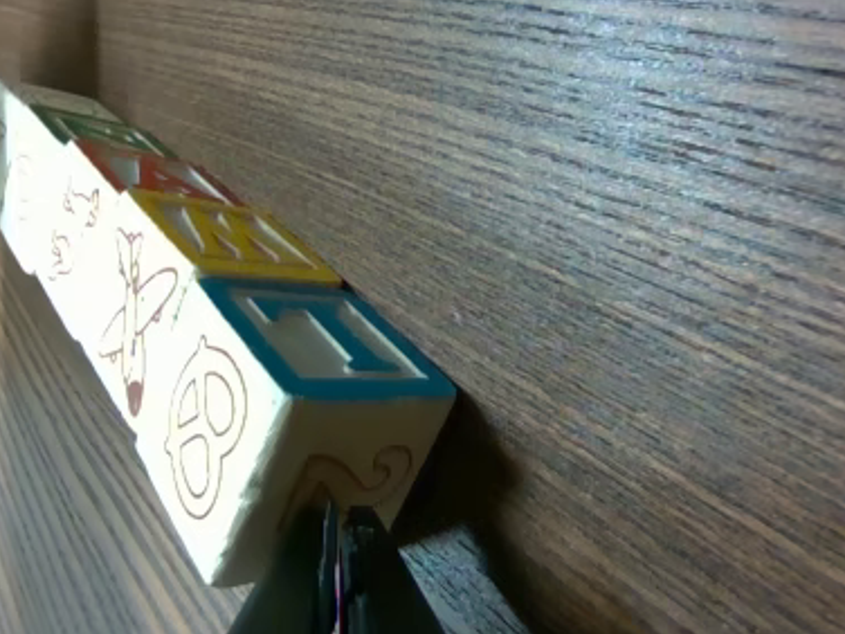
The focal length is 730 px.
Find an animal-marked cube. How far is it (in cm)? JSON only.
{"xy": [295, 401], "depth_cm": 8.4}
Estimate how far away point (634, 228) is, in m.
0.086
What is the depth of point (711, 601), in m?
0.076
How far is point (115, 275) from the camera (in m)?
0.120
